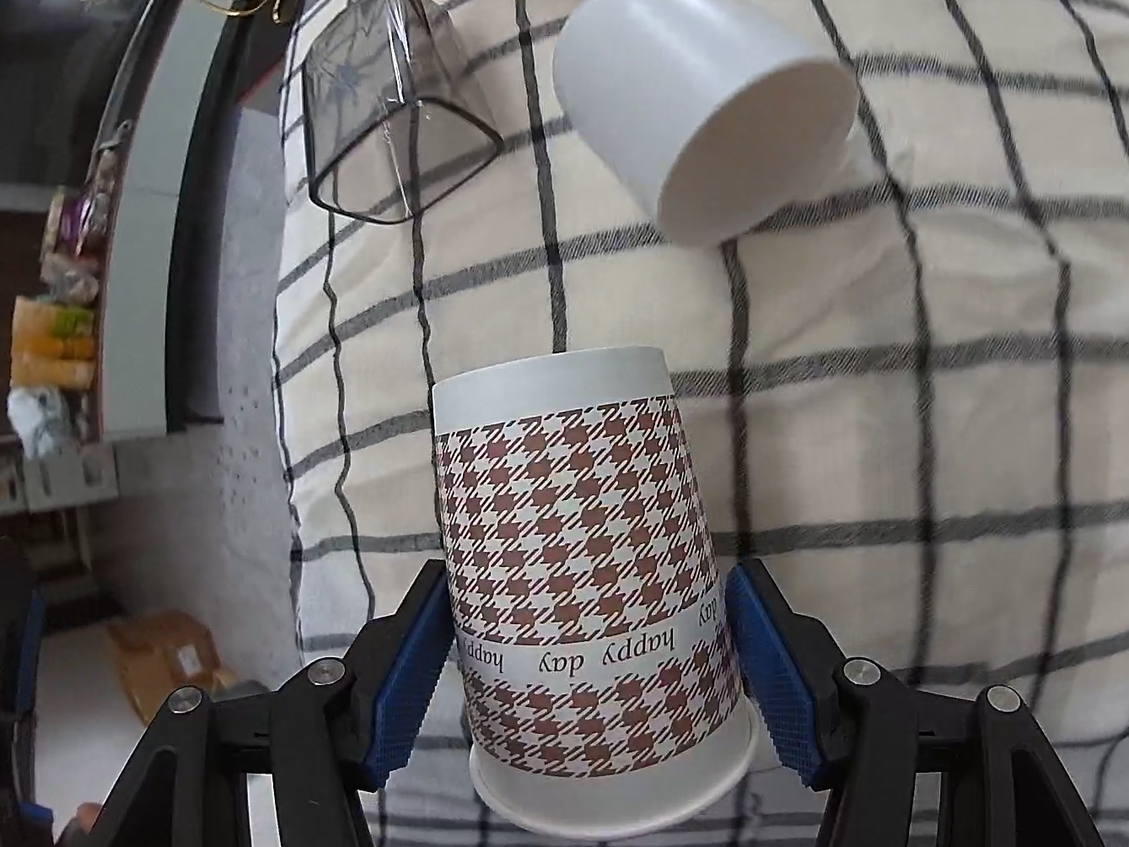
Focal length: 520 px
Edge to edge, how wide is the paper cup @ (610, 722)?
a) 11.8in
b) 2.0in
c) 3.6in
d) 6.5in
b
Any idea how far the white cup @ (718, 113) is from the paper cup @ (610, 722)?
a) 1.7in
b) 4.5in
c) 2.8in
b
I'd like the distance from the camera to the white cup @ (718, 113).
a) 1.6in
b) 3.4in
b
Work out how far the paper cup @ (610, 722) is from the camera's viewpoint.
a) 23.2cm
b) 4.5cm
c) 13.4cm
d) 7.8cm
d
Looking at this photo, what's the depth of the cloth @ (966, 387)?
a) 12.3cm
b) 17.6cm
a
